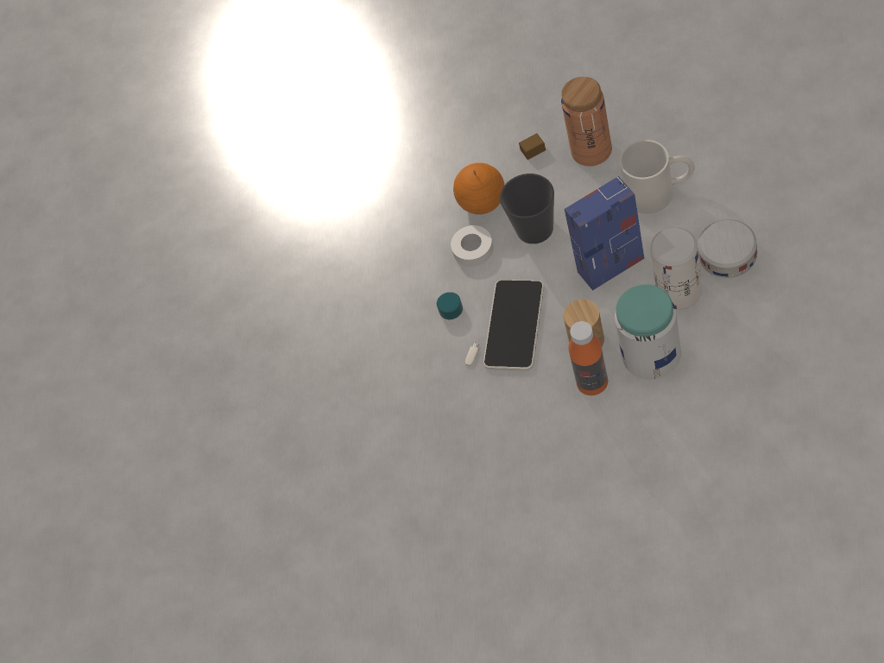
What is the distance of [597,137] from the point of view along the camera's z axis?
2.590 metres

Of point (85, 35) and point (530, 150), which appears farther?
point (85, 35)

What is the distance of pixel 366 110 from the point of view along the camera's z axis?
2795mm

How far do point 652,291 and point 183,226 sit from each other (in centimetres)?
80.7

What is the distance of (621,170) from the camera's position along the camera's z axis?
99.98 inches

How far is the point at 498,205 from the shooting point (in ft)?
8.580

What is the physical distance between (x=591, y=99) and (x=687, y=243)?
11.20 inches

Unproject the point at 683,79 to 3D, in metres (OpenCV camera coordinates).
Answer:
(0.382, -0.398, 2.707)

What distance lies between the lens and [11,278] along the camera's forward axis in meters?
2.746

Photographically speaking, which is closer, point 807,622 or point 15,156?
point 807,622

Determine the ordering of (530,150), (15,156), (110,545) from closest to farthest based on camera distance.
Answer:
(110,545) < (530,150) < (15,156)

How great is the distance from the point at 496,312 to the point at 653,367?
26.5 cm

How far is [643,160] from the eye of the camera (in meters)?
2.586

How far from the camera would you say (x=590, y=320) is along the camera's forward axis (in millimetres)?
2421

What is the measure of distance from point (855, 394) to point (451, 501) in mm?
577

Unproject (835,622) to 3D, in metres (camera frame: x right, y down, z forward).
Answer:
(0.505, 0.374, 2.197)

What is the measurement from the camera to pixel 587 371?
2.381 m
